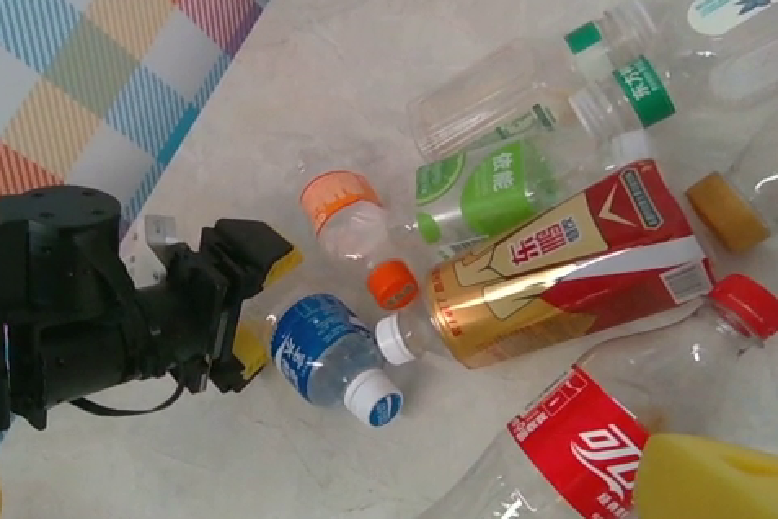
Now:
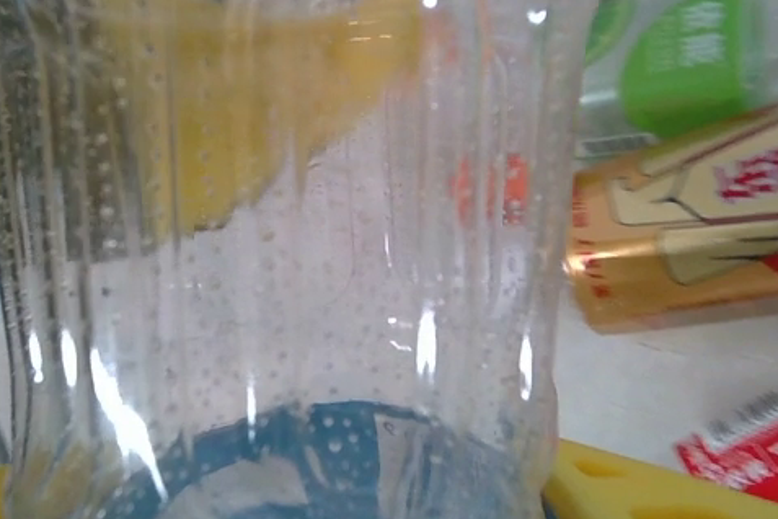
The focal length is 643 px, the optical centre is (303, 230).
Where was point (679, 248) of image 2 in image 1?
[495, 297]
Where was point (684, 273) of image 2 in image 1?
[501, 312]
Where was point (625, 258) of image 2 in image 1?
[467, 308]
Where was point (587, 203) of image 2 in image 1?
[442, 276]
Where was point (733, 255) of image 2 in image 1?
[524, 296]
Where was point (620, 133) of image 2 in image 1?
[468, 236]
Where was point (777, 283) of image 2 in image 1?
[553, 312]
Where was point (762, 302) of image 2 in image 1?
[552, 328]
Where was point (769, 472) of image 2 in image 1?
[548, 418]
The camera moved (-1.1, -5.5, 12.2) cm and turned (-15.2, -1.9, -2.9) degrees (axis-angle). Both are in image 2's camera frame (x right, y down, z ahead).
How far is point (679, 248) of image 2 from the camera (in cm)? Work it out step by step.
Match in image 1: (495, 297)
Lens distortion: small
With the camera's turn undone = (495, 297) rotated by (15.2, 1.9, 2.9) degrees = (520, 136)
Shift in x = 520 − 679 = -159 px
Pixels from centre = 520 − 303 = 217 px
Depth = (focal length × move right − pixels from centre × move ahead) ÷ shift = (643 × (-1.1) − 217 × 12.2) ÷ (-159) = (-707.3 − 2647.4) ÷ (-159) = -3354.7 ÷ (-159) = 21.1 cm
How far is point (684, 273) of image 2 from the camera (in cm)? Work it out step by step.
Match in image 1: (501, 312)
Lens distortion: small
With the camera's turn undone = (501, 312) rotated by (15.2, 1.9, 2.9) degrees = (524, 151)
Shift in x = 524 − 684 = -160 px
Pixels from centre = 524 − 303 = 221 px
Depth = (focal length × move right − pixels from centre × move ahead) ÷ shift = (643 × (-1.1) − 221 × 12.2) ÷ (-160) = (-707.3 − 2696.2) ÷ (-160) = -3403.5 ÷ (-160) = 21.3 cm
